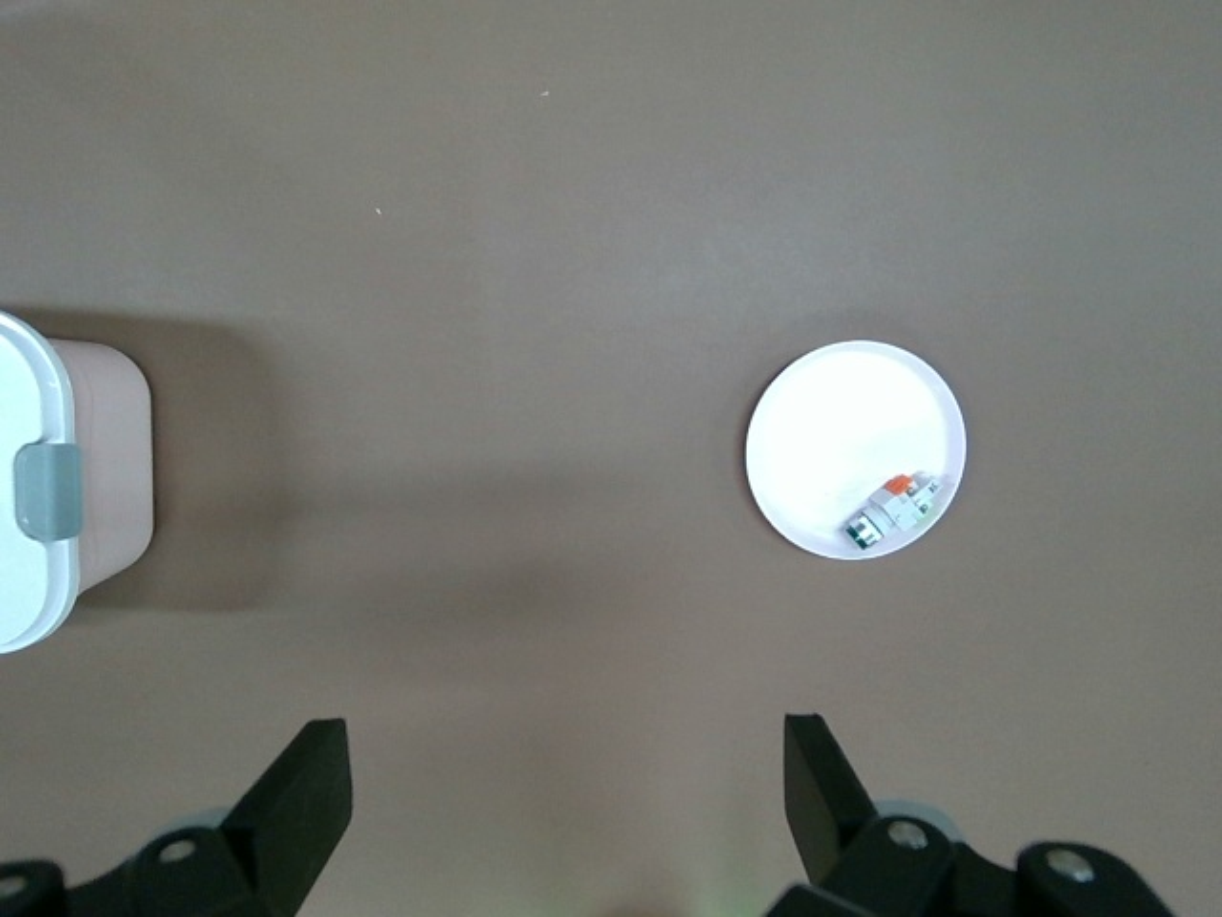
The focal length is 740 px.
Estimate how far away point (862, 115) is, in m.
0.60
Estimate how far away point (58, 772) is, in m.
0.68
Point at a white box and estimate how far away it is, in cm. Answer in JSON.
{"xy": [29, 480], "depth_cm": 48.2}
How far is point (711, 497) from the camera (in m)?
0.64
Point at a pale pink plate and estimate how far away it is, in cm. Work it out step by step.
Position in the image: (821, 432)
Edge pixels: (745, 450), (965, 450)
Apparent size = 965 - 745 = 220 px
Physical size: about 18.6 cm
Depth = focal length * physical size / apparent size = 740 * 18.6 / 220 = 62.6 cm
